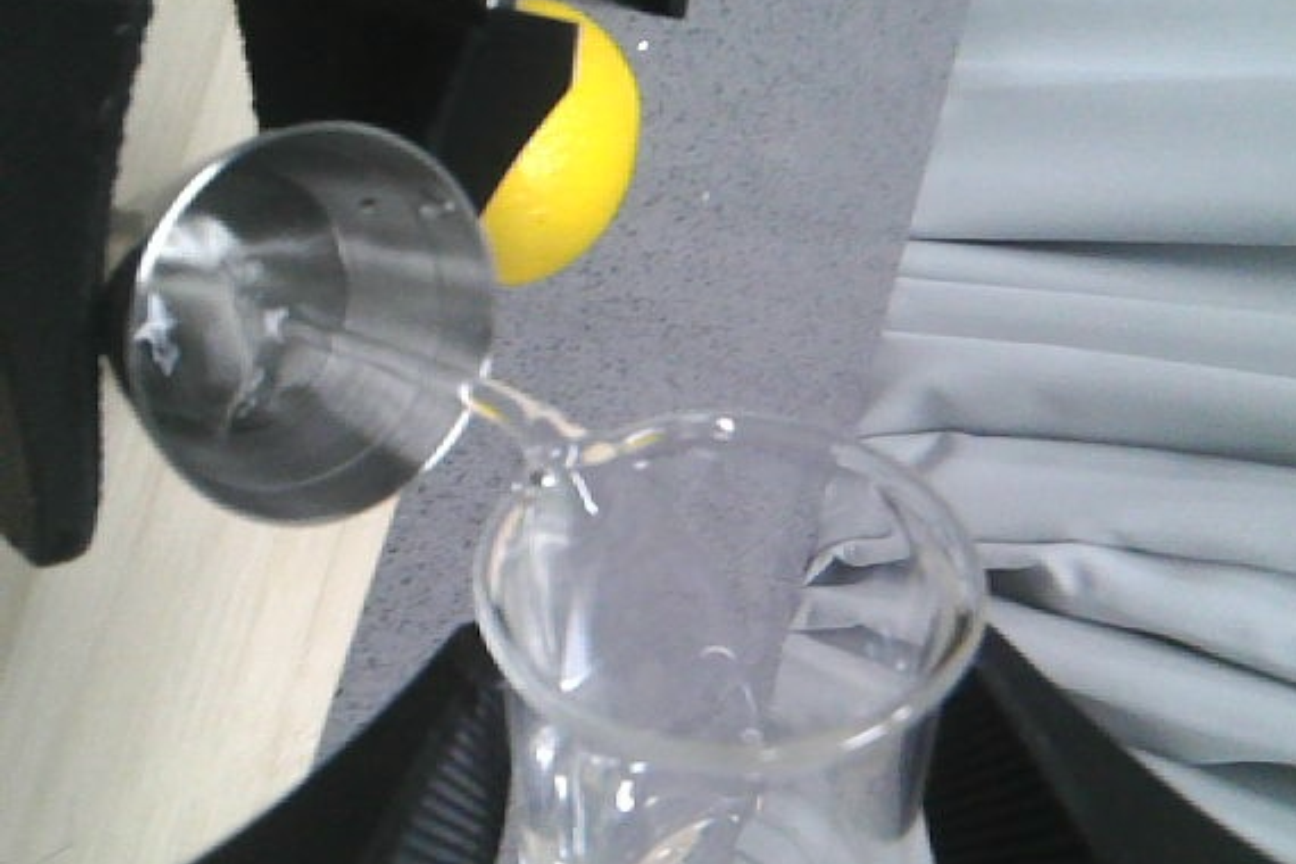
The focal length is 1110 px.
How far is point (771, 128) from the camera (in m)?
0.502
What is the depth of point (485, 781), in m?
0.101
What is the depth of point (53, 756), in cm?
26.7
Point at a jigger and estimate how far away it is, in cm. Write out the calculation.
Location: (321, 244)
Edge pixels: (154, 438), (469, 202)
Size in pixels = sqrt((469 - 154)**2 + (438 - 202)**2) = 394 px
Actual size ~ 4.3 cm
Depth = focal length * actual size / size in pixels = 1110 * 4.3 / 394 = 12.1 cm
